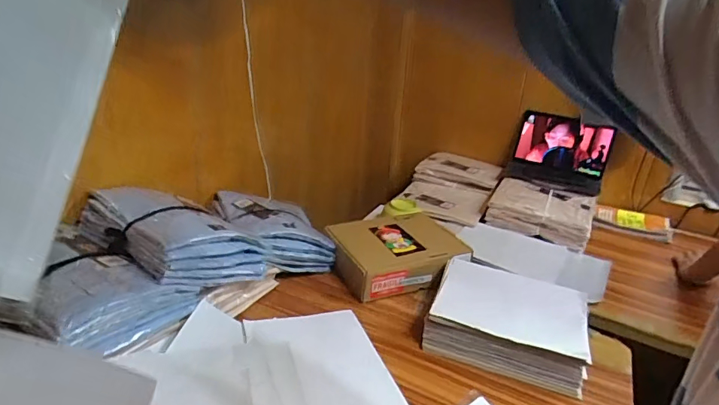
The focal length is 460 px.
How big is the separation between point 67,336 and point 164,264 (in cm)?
14.8

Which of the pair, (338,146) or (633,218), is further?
(338,146)

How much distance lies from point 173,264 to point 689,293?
1.033 metres

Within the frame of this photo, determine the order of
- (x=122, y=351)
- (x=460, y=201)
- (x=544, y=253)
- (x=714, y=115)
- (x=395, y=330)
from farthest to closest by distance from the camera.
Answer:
(x=460, y=201) → (x=544, y=253) → (x=395, y=330) → (x=122, y=351) → (x=714, y=115)

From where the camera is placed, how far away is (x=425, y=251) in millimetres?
961

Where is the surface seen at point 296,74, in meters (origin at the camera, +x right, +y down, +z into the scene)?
(-0.171, -0.349, 1.250)

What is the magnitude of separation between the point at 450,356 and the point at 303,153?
1.087 metres

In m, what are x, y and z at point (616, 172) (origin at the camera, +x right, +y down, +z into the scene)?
(0.732, -0.085, 1.308)

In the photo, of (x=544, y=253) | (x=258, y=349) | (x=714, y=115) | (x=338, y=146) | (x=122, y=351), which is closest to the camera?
(x=714, y=115)

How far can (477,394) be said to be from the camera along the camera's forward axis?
27.83 inches

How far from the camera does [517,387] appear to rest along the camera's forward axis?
2.402 feet

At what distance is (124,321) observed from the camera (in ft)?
2.012

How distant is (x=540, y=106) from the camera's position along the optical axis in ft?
4.910

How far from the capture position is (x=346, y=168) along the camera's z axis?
70.81 inches

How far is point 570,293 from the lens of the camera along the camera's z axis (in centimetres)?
86.5

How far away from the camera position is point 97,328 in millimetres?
580

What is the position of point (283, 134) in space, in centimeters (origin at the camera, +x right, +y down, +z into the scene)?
(-26.0, -23.2, 156.3)

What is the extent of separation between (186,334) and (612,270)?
0.946m

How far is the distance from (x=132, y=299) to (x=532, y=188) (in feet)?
3.452

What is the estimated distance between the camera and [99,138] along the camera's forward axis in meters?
1.039

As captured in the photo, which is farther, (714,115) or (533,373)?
(533,373)

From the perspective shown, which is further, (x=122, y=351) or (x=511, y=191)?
(x=511, y=191)

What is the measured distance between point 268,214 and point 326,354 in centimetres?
34.7
